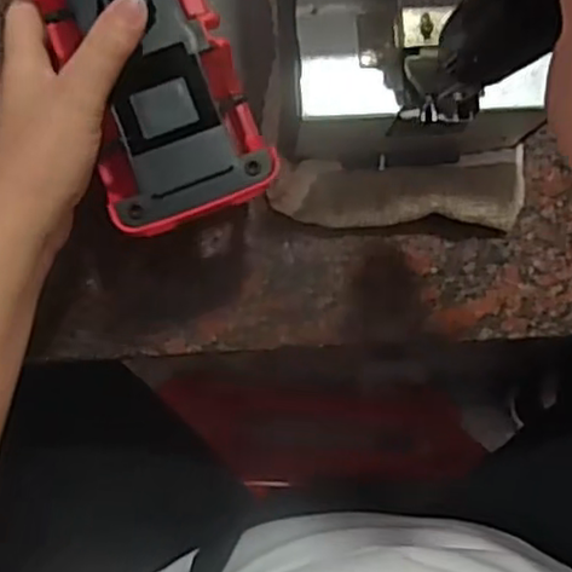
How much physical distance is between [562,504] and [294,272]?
0.960 ft

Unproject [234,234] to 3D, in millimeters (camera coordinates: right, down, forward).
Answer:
(-29, -29, 444)

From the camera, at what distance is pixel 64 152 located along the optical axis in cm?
33.2

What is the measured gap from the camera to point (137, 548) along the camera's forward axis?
0.577 metres

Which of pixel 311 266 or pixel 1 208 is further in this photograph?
pixel 311 266

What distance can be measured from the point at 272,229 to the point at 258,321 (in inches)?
2.04

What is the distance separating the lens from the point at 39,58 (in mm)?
357

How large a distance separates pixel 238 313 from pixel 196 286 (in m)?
0.028

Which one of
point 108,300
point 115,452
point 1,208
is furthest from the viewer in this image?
point 115,452

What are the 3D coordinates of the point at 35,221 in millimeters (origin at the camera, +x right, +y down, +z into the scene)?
(-108, -28, 336)

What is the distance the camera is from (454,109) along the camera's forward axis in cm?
37.9

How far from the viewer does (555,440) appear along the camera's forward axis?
59.9 centimetres

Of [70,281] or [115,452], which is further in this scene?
[115,452]

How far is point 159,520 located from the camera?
585 millimetres

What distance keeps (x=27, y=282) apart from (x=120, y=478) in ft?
0.928

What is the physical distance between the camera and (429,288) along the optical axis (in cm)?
45.1

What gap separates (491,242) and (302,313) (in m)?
0.112

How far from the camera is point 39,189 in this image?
1.090 ft

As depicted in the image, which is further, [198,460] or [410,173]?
[198,460]

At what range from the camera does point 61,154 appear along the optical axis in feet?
1.086

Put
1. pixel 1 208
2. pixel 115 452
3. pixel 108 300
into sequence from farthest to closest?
1. pixel 115 452
2. pixel 108 300
3. pixel 1 208

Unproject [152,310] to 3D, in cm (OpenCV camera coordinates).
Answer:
(-7.3, 1.3, 43.5)

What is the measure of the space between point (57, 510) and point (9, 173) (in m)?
0.313
